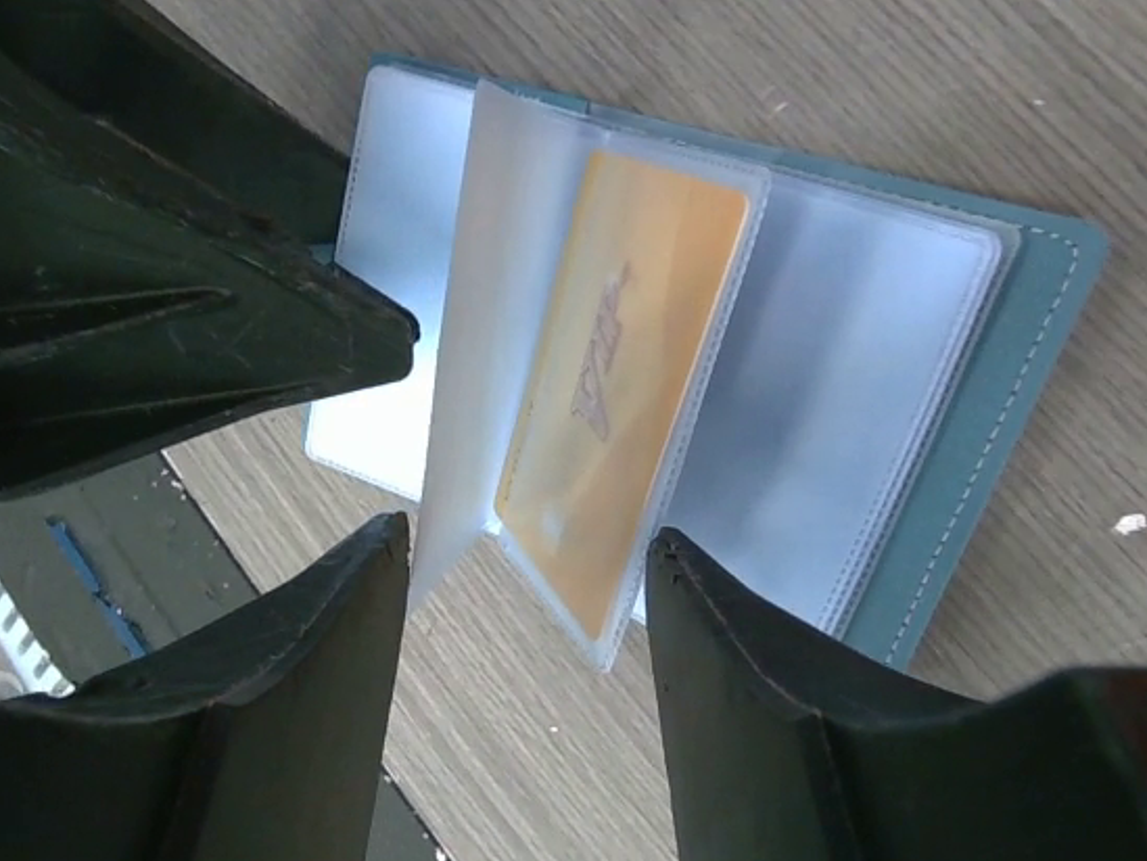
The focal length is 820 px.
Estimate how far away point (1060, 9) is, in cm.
13.8
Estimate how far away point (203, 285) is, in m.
0.13
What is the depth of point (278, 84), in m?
0.21
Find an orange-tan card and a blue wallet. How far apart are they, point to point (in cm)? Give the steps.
Orange-tan card: pixel (652, 241), depth ≈ 14.1 cm
Blue wallet: pixel (903, 316), depth ≈ 13.7 cm
Gap in the image plane ≈ 4.4 cm
Depth gap = 14.1 - 13.7 = 0.4 cm
Total distance = √(gap in the image plane² + depth gap²) = √(4.4² + 0.4²) = 4.4 cm
